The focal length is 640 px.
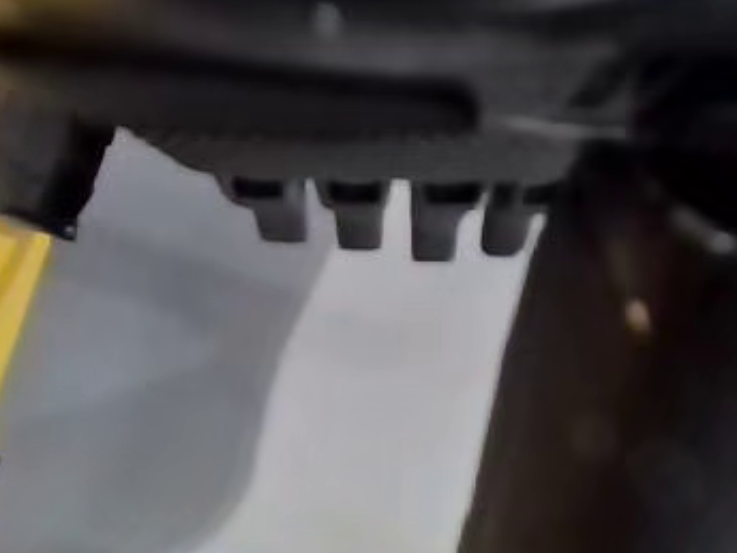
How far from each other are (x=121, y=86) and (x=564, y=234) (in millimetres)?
39

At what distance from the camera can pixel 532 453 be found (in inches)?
2.34

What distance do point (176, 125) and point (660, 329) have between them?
1.72 inches

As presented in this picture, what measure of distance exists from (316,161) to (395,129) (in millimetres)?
15

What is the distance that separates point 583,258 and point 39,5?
0.149 ft

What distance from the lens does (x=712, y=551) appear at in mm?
48

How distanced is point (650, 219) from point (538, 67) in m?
0.014

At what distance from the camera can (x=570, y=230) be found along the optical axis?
57 millimetres

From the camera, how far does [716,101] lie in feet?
0.167

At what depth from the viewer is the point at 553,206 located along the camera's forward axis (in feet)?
0.205

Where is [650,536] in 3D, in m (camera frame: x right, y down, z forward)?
(0.023, 0.021, 0.049)

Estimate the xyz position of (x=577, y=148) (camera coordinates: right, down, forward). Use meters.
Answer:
(0.018, -0.011, 0.057)

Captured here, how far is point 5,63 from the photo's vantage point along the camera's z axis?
0.054 metres

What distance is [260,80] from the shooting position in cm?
5.1

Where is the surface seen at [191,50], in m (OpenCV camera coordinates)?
(-0.013, -0.016, 0.049)

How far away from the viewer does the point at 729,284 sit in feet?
0.149

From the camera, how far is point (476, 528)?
0.227 feet
